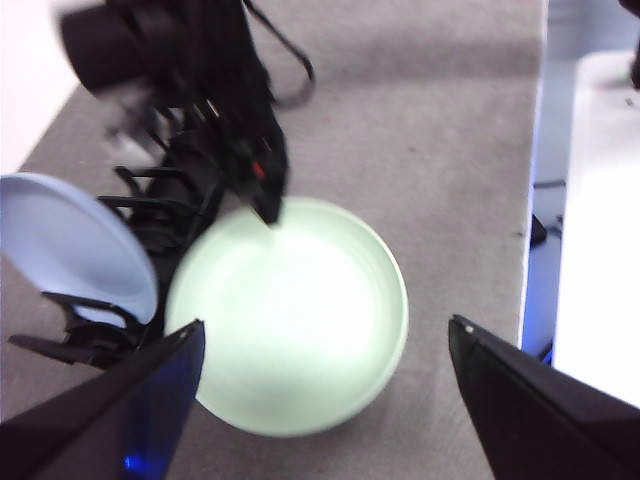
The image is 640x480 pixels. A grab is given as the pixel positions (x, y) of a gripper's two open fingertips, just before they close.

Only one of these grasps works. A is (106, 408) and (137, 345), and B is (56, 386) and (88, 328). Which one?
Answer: B

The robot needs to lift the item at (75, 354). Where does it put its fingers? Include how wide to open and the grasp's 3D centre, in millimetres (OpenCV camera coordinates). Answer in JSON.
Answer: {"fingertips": [[62, 373], [79, 339]], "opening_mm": 37, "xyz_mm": [-265, 119, 471]}

